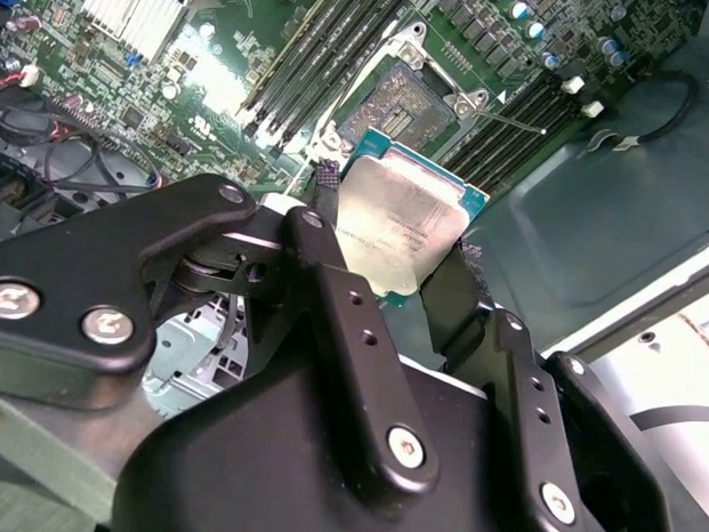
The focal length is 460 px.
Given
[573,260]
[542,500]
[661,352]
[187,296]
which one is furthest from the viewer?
[661,352]

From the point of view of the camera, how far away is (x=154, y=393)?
12.61 inches

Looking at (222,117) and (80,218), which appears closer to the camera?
(80,218)

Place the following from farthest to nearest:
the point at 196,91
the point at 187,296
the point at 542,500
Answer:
the point at 196,91
the point at 187,296
the point at 542,500

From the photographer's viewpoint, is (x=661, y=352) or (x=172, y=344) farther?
(x=661, y=352)

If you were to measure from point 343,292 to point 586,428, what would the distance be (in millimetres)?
63

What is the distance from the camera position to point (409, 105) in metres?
0.282

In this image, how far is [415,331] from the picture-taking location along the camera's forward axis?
11.93 inches

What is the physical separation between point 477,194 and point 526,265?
12.5cm

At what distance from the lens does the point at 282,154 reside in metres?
0.305

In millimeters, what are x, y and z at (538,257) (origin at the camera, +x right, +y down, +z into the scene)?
(102, -5, 252)

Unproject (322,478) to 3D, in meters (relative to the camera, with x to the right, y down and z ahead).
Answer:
(-0.004, 0.028, 0.061)

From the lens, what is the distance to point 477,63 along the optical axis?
0.268m

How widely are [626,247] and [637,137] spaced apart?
8.2 centimetres

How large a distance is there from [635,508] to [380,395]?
0.057 m

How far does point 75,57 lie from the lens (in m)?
0.276

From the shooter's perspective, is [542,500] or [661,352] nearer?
[542,500]

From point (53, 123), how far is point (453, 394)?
0.321m

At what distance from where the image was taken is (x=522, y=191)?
0.307 metres

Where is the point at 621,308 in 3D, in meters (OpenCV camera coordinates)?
(0.107, 0.017, 0.181)

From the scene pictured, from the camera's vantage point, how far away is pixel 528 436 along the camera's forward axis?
0.078 meters

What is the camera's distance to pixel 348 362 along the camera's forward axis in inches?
2.81

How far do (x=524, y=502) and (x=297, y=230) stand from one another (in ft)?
0.227
